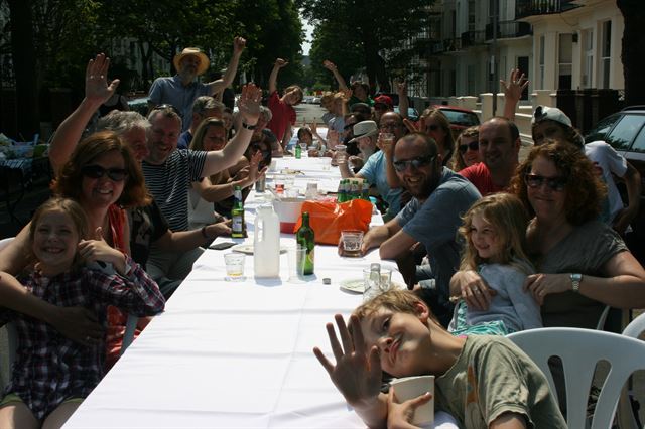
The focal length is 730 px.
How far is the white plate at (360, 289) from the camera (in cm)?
342.6
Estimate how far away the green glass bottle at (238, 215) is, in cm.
457.0
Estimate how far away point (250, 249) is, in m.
4.250
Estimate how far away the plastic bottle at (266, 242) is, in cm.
362.1
